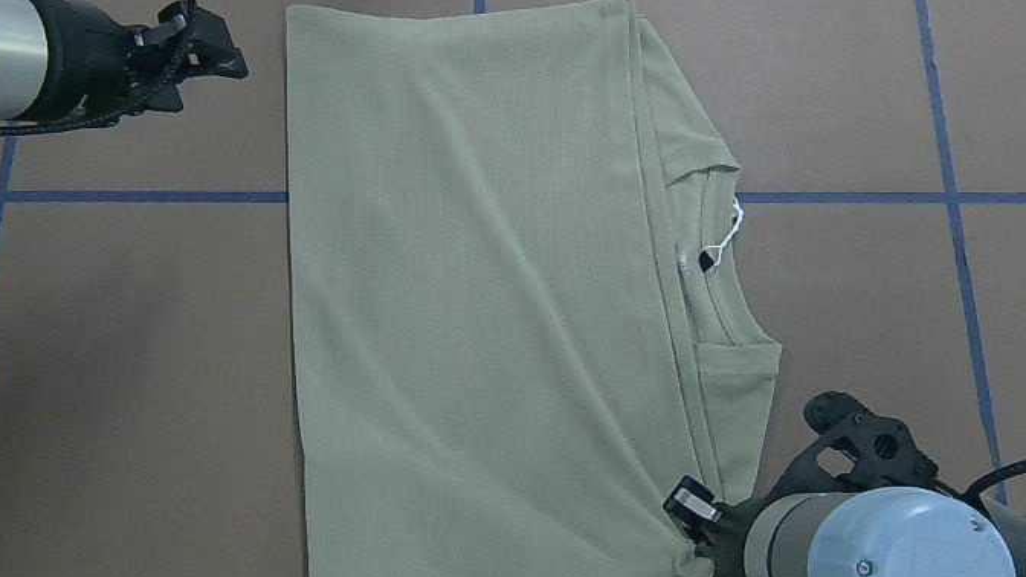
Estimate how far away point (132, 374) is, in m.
0.840
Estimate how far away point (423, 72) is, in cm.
91.0
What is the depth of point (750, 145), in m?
0.920
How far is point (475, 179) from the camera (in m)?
0.883
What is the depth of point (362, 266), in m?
0.865
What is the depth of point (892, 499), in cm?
47.3
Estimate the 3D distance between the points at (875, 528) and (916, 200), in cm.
51.5
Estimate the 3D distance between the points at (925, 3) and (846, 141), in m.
0.168
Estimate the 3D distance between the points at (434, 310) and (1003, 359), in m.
0.457
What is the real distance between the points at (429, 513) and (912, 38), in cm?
60.6
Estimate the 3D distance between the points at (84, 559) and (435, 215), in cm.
37.8
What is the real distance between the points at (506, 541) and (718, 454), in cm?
17.8
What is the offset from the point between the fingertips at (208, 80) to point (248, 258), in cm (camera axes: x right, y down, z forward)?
0.1, 12.1, 11.5
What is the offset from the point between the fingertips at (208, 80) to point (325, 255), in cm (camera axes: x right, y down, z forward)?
6.8, 12.0, 9.6
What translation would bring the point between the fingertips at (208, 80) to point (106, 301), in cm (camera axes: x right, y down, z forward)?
-10.8, 15.7, 9.3
